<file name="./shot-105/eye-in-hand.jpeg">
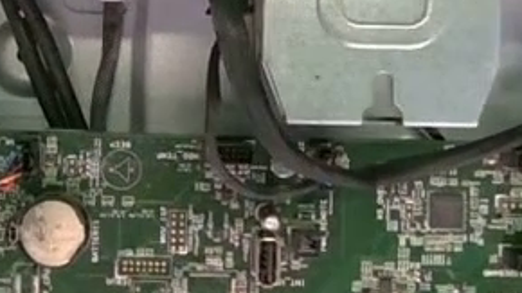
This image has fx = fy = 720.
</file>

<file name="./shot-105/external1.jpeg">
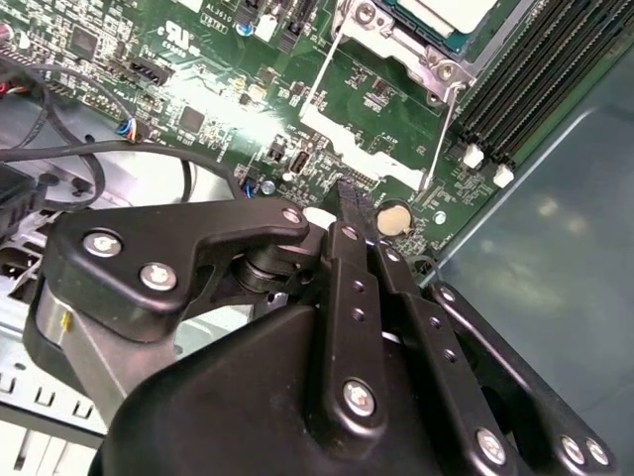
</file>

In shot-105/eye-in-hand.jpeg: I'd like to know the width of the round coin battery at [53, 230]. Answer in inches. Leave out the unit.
0.8
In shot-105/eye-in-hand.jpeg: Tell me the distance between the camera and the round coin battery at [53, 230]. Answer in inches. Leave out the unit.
8.5
